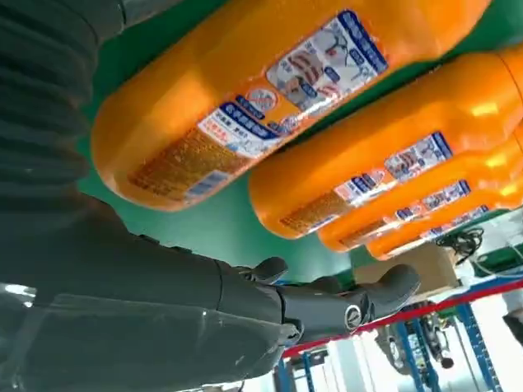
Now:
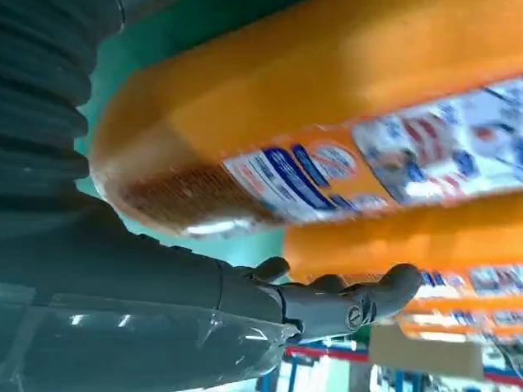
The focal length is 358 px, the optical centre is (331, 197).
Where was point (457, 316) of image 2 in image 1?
[401, 216]
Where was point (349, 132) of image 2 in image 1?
[264, 76]
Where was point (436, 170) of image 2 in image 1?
[319, 84]
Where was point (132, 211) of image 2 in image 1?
[139, 193]
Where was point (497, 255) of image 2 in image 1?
[395, 144]
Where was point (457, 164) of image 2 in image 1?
[328, 75]
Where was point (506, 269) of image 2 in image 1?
[405, 151]
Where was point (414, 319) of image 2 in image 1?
[375, 235]
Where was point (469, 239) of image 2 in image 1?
[375, 140]
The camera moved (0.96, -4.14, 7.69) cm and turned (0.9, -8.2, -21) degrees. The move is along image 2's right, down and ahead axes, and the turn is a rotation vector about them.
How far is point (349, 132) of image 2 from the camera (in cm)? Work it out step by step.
Match in image 1: (264, 76)
Lens distortion: small
Without the rotation = (264, 76) rotated by (-0.9, 8.2, 21) degrees = (361, 76)
Disparity in y = 76 − 132 = -56 px
Pixels from centre = 76 − 197 = -121 px
Depth = (focal length × move down − pixels from centre × move ahead) / disparity = (358 × (-4.14) − (-121) × 7.69) / (-56) = (-1482.12 − (-930.49)) / (-56) = -551.63 / (-56) = 9.9 cm
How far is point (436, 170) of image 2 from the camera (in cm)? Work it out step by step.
Match in image 1: (319, 84)
Lens distortion: small
Without the rotation = (319, 84) rotated by (-0.9, 8.2, 21) degrees = (410, 101)
Disparity in y = 101 − 170 = -69 px
Pixels from centre = 101 − 197 = -96 px
Depth = (focal length × move down − pixels from centre × move ahead) / disparity = (358 × (-4.14) − (-96) × 7.69) / (-69) = (-1482.12 − (-738.24)) / (-69) = -743.88 / (-69) = 10.8 cm
